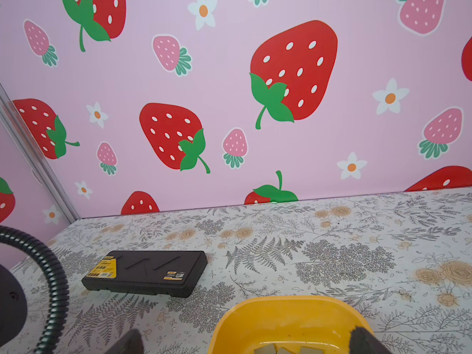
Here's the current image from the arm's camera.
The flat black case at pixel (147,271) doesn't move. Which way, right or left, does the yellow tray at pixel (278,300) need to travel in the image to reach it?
left

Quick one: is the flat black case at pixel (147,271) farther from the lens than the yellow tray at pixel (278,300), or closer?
farther

